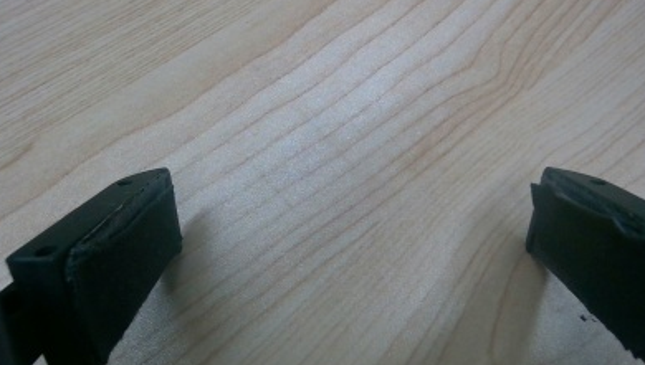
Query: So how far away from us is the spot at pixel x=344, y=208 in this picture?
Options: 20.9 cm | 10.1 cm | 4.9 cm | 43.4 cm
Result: 10.1 cm
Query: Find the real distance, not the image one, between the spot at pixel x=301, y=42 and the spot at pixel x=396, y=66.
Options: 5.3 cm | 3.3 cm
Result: 3.3 cm
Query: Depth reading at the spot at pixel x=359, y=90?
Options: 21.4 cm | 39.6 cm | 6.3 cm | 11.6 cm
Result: 11.6 cm
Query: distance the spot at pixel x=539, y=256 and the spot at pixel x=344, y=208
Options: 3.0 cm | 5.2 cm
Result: 5.2 cm
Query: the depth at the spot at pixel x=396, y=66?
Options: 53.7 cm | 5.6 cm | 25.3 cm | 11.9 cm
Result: 11.9 cm
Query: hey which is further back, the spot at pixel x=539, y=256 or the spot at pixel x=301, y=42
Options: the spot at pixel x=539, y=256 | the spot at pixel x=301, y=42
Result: the spot at pixel x=301, y=42
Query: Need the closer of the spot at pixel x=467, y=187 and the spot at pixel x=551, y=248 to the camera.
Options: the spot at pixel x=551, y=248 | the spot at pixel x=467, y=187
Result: the spot at pixel x=551, y=248
